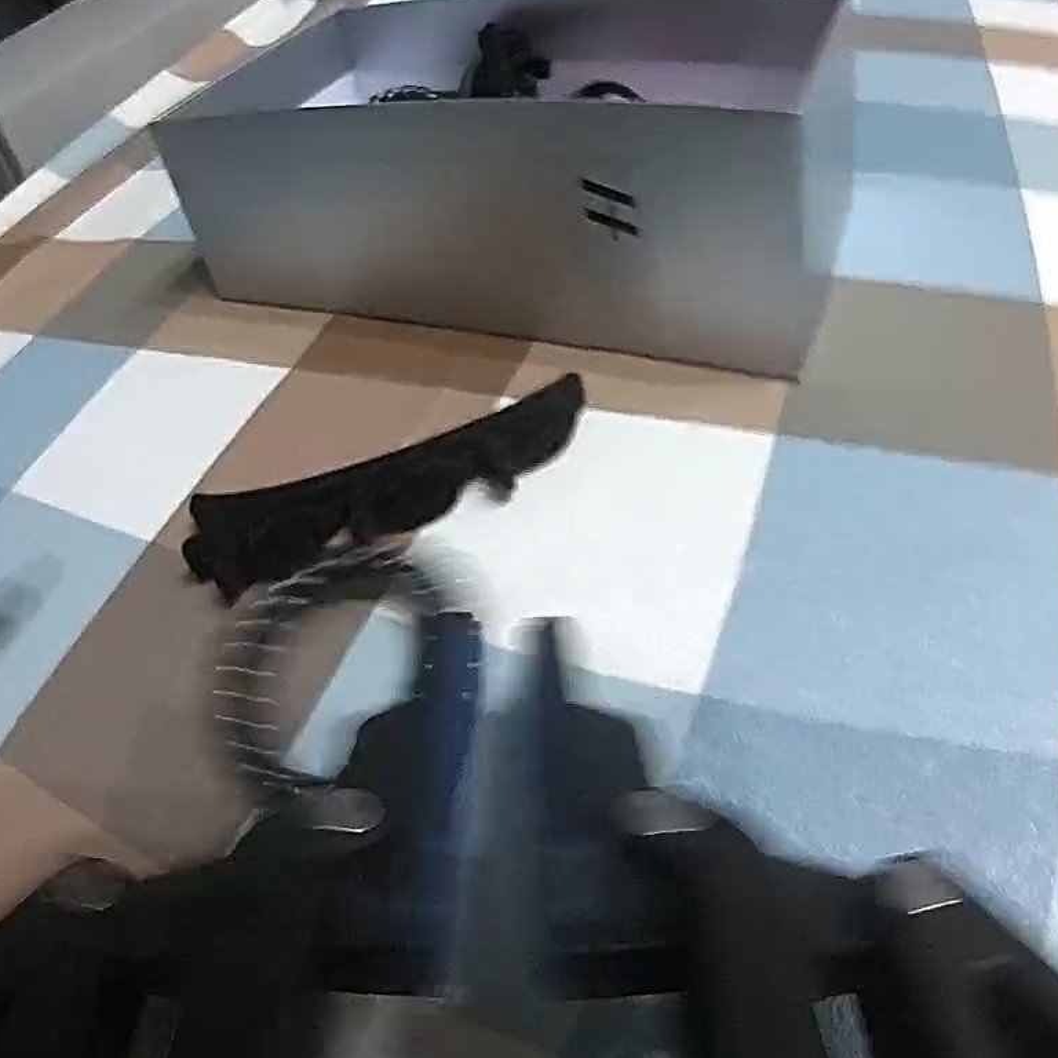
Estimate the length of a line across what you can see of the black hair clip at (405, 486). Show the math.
Actual size ~ 8.8 cm
Edges: (185, 558), (571, 432)
Size in pixels = sqrt((571 - 185)**2 + (558 - 432)**2) = 406 px
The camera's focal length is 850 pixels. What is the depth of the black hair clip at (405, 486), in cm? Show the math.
Depth = focal length * actual size / size in pixels = 850 * 8.8 / 406 = 18.4 cm
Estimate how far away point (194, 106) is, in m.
0.235
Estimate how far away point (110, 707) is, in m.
0.153
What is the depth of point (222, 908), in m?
0.064
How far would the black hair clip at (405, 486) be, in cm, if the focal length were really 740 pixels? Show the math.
Depth = focal length * actual size / size in pixels = 740 * 8.8 / 406 = 16.0 cm
